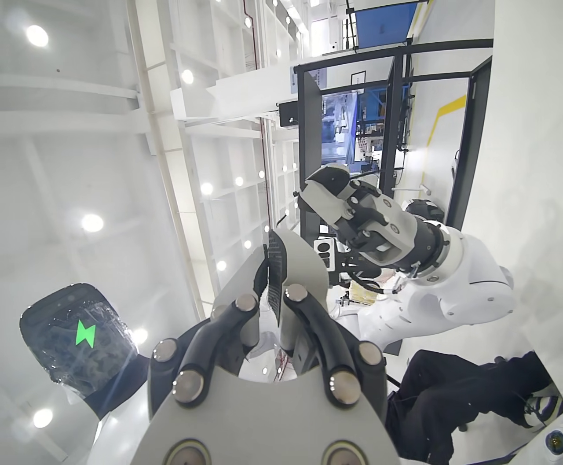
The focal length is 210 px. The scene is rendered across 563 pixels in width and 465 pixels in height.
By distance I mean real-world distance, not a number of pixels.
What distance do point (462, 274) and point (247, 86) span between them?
4.018 metres

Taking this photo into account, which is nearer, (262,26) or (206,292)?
(206,292)

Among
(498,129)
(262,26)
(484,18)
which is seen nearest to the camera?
(498,129)

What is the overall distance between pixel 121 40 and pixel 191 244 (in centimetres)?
284.4

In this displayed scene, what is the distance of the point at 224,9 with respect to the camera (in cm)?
346.1

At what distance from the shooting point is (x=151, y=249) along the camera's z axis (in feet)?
9.611

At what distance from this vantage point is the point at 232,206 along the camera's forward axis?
4.060 m

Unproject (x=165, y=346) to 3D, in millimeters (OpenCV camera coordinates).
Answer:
(-38, 40, 70)

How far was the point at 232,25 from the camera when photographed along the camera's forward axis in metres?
3.765

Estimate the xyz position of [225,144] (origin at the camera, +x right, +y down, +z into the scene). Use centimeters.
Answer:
(-96.2, -155.7, 389.7)

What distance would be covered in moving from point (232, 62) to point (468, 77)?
4296 mm

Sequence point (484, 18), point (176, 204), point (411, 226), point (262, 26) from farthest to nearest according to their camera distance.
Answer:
1. point (262, 26)
2. point (176, 204)
3. point (484, 18)
4. point (411, 226)

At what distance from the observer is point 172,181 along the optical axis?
120.20 inches

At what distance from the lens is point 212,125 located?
11.792 feet

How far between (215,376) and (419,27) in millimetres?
4027

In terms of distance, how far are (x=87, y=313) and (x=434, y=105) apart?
3.358 m

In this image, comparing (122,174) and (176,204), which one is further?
(176,204)

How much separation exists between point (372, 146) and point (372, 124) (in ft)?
1.140

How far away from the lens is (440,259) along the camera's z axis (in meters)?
0.226

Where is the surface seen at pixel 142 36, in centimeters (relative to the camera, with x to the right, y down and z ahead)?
(-181.3, -257.7, 261.8)

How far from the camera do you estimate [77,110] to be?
7.169 feet

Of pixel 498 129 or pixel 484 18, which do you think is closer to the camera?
pixel 498 129

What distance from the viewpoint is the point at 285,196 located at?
199.29 inches
